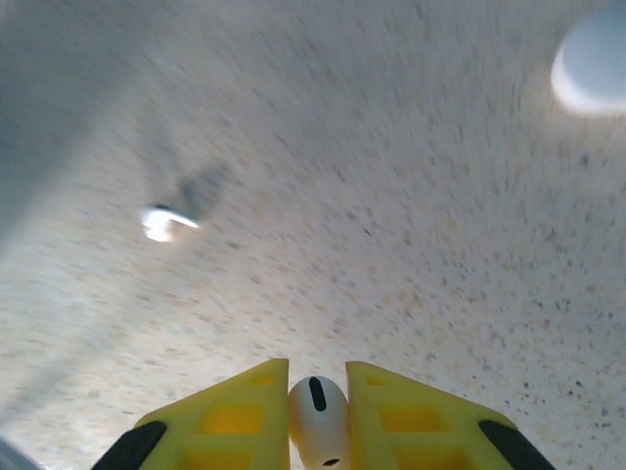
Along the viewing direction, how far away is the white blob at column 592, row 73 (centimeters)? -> 15.5
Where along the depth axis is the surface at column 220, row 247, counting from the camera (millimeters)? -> 225
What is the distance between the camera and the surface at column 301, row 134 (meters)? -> 0.215
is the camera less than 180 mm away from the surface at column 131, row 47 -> no
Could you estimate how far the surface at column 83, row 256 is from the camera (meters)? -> 0.256
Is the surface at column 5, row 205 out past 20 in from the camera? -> no
